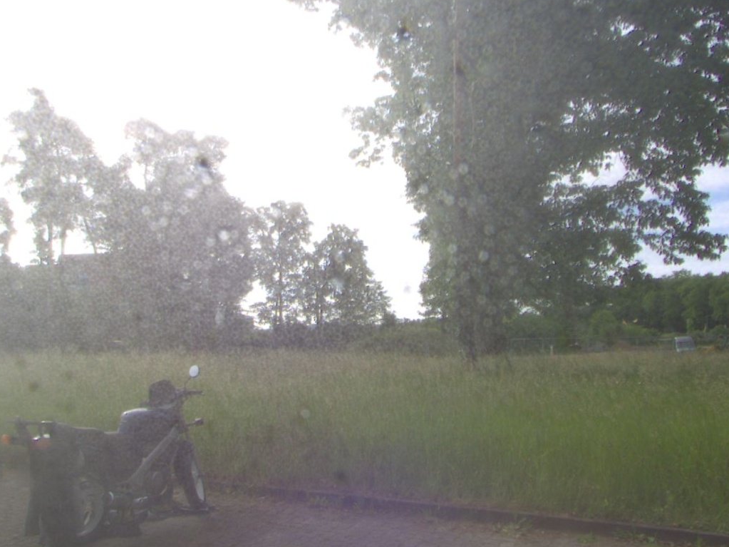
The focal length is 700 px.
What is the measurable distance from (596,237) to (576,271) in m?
3.28

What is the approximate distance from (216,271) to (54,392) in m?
46.5

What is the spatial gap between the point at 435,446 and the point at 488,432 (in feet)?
1.91

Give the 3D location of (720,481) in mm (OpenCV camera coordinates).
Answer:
(2907, 1662, 6025)

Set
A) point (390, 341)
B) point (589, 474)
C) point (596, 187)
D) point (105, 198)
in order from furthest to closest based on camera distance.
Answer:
point (390, 341) → point (105, 198) → point (596, 187) → point (589, 474)

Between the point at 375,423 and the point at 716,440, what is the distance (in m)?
3.14

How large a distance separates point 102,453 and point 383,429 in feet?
10.4

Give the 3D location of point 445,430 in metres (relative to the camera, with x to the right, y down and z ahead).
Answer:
(0.78, 1.48, 6.89)

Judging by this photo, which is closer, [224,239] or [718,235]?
[718,235]

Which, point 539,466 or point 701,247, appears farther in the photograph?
point 701,247

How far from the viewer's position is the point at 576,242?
26658 mm

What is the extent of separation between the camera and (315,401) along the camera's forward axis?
742 centimetres

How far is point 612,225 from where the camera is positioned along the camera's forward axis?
92.0 feet

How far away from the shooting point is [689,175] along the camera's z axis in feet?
84.4

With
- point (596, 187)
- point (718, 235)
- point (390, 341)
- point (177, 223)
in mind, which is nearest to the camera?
point (718, 235)

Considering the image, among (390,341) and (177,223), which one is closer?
(177,223)

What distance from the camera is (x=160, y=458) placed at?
5653mm

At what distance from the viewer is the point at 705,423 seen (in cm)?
655

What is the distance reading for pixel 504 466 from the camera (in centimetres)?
647

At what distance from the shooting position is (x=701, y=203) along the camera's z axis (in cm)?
2509

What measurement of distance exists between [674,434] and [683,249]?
75.9ft

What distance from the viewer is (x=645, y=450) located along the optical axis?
6.48m

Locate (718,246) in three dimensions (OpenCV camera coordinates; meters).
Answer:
(12.40, -0.82, 26.63)
